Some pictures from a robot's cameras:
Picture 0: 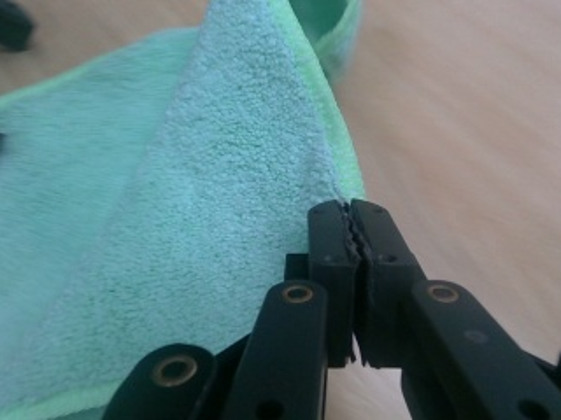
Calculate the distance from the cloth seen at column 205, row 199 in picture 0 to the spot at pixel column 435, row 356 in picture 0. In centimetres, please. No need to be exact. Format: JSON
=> {"result_cm": 12}
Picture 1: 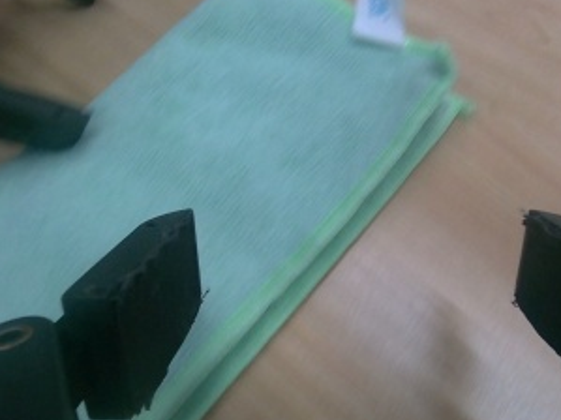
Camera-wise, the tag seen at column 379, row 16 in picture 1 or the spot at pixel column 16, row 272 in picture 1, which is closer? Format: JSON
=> {"result": "spot at pixel column 16, row 272 in picture 1"}
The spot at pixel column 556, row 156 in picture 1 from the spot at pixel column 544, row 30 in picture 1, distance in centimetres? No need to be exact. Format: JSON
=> {"result_cm": 7}
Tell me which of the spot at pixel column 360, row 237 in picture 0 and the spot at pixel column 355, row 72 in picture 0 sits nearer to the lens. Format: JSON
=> {"result": "spot at pixel column 360, row 237 in picture 0"}
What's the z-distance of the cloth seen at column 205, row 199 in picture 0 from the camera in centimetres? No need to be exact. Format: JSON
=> {"result_cm": 16}
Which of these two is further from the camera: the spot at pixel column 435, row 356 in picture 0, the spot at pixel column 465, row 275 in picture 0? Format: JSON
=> {"result": "spot at pixel column 465, row 275 in picture 0"}
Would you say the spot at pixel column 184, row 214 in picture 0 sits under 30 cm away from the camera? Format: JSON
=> {"result": true}
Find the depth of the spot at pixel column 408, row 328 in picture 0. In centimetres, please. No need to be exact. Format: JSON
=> {"result_cm": 7}
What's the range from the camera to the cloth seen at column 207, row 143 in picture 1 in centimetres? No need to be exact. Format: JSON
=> {"result_cm": 17}
